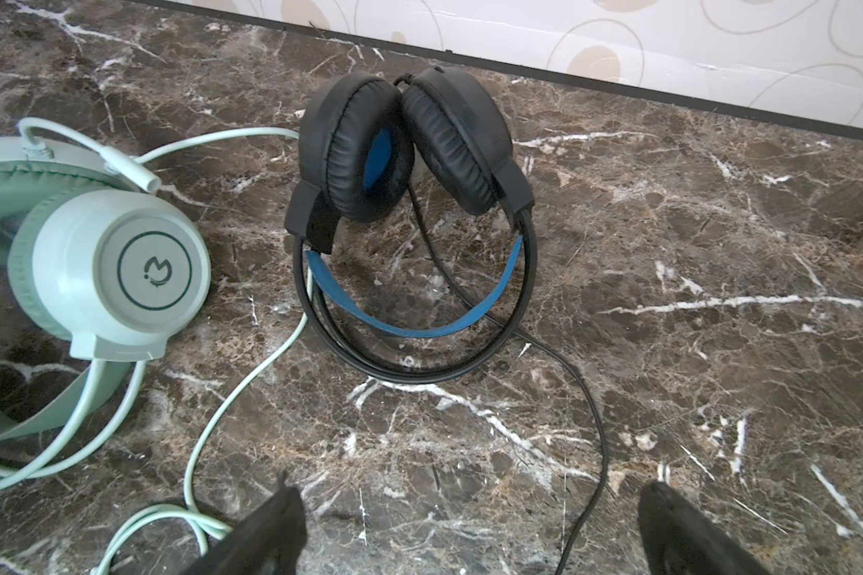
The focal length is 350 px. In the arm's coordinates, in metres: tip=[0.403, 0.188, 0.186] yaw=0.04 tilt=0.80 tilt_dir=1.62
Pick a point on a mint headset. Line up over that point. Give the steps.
Mint headset: pixel (102, 254)
Spot straight below the gripper: (473, 457)
Offset right in the image ≈ -0.225 m
Offset up in the image ≈ 0.115 m
Image right, in the arm's axes = (cos(yaw), sin(yaw)) = (cos(0.04), sin(0.04)) = (0.999, 0.040)
Image up, in the arm's axes = (-sin(yaw), cos(yaw)) = (-0.040, 0.999)
Move = offset right × image right + offset up × image up = -0.225 × (0.999, 0.040) + 0.115 × (-0.040, 0.999) = (-0.229, 0.106) m
Target = tip + move = (0.403, 0.188) + (-0.229, 0.106) = (0.174, 0.294) m
Distance to move = √((-0.229)² + 0.106²) = 0.252 m
Lined up to begin with (within 0.02 m)? 0.252 ≥ 0.02, so no
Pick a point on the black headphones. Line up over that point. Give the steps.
Black headphones: pixel (363, 127)
Spot straight below the gripper: (473, 457)
Offset right in the image ≈ -0.070 m
Offset up in the image ≈ 0.195 m
Image right, in the arm's axes = (cos(yaw), sin(yaw)) = (cos(0.04), sin(0.04)) = (0.999, 0.040)
Image up, in the arm's axes = (-sin(yaw), cos(yaw)) = (-0.040, 0.999)
Move = offset right × image right + offset up × image up = -0.070 × (0.999, 0.040) + 0.195 × (-0.040, 0.999) = (-0.078, 0.192) m
Target = tip + move = (0.403, 0.188) + (-0.078, 0.192) = (0.325, 0.380) m
Distance to move = √((-0.078)² + 0.192²) = 0.207 m
Lined up to begin with (within 0.02 m)? 0.207 ≥ 0.02, so no
